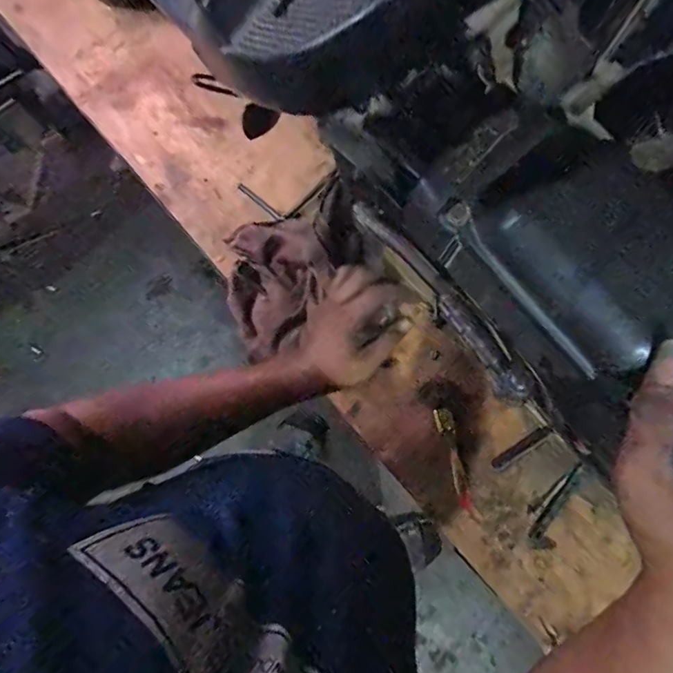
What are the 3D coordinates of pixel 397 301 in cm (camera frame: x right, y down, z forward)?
(5.7, -3.1, 42.2)

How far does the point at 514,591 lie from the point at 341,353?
14.33 inches

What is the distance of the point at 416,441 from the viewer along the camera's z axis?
0.592 meters

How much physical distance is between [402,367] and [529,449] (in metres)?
0.190

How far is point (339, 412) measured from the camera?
625 mm

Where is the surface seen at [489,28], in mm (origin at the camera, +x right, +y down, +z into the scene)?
(93, -186, 276)

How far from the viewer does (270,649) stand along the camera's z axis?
8.98 inches

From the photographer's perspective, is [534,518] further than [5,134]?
No

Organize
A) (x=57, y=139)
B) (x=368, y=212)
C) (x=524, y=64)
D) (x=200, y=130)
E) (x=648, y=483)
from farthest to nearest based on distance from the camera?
(x=57, y=139)
(x=200, y=130)
(x=368, y=212)
(x=524, y=64)
(x=648, y=483)

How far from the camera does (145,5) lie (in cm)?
82.5

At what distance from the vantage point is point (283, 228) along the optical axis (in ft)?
2.097

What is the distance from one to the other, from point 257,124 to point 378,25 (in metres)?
0.173

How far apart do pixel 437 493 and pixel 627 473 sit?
388 mm

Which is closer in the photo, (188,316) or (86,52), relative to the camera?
(188,316)

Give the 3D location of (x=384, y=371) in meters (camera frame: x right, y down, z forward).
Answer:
(0.067, 0.047, 0.622)

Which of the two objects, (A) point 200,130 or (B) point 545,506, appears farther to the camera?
(A) point 200,130

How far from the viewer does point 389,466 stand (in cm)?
58.9

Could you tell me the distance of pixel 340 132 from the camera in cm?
35.7

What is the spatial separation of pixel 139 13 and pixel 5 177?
93.2 centimetres

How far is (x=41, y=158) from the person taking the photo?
1424 mm

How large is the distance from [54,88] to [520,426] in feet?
5.494

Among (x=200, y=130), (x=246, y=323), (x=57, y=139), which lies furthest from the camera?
(x=57, y=139)

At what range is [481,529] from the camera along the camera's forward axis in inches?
21.70
